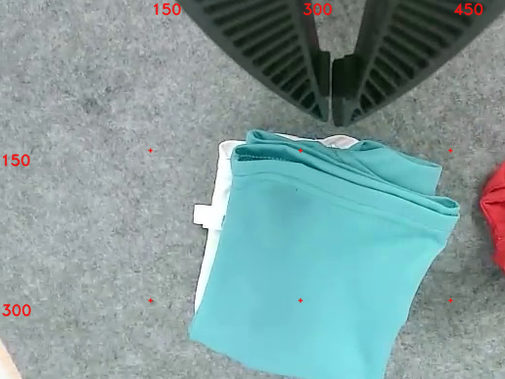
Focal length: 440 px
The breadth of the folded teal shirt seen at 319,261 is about 160 millimeters.
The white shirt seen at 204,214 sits 308 millimeters from the camera.
